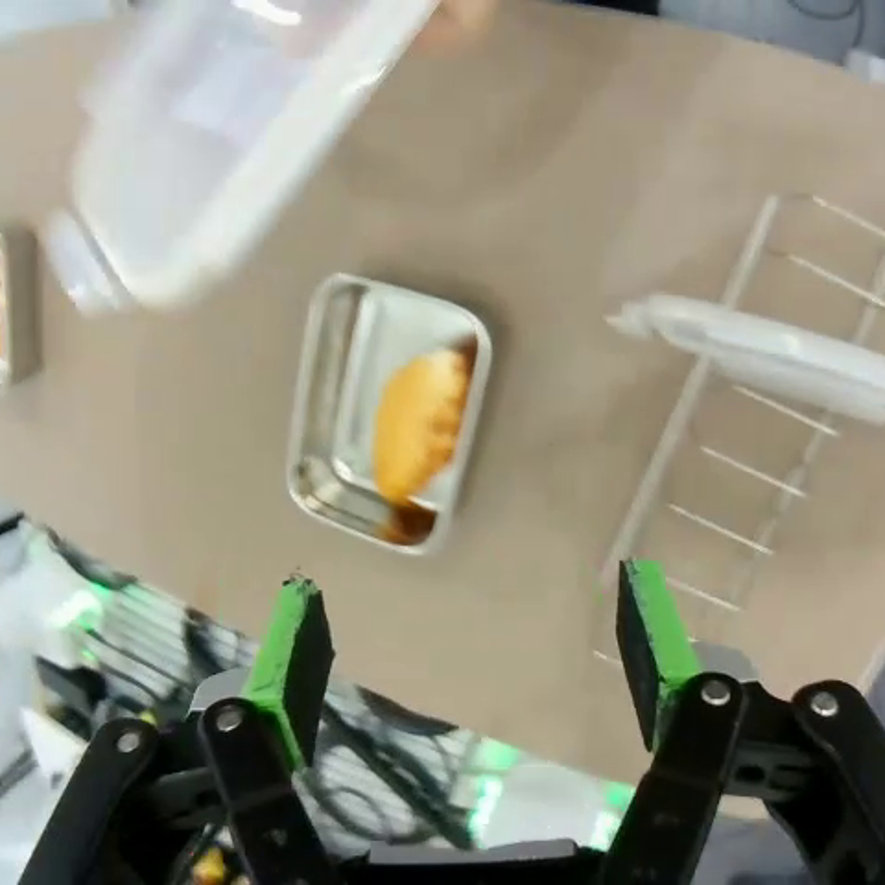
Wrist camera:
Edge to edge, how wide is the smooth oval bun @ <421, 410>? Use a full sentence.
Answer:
For the smooth oval bun @ <421, 410>, the width is 61 mm.
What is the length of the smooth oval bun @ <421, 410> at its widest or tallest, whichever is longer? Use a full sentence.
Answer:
At its longest, the smooth oval bun @ <421, 410> measures roughly 113 mm.
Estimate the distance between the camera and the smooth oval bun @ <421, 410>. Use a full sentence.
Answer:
The picture puts the smooth oval bun @ <421, 410> at a depth of 453 mm.
